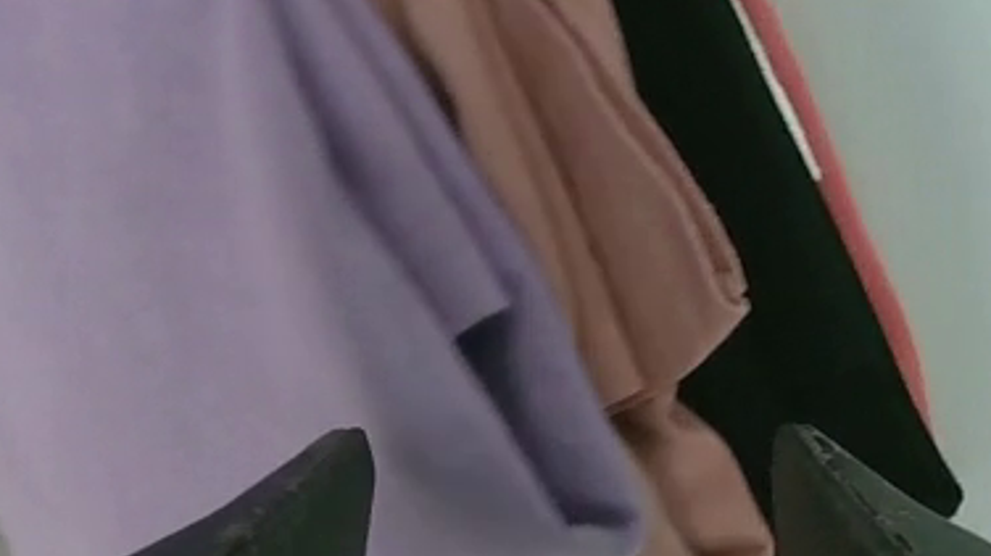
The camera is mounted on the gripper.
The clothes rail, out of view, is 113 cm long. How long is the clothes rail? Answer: 113 cm
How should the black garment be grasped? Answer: Gently pinch its fabric edge.
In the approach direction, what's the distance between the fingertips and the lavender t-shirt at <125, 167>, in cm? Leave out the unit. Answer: 6.5
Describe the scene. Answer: Several garments appear to hang side by side against a pale background, in lavender, brownish pink, black and coral red. Two dark gripper fingers reach in from the bottom of the view. The image is a little blurry.
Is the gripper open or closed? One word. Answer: Open
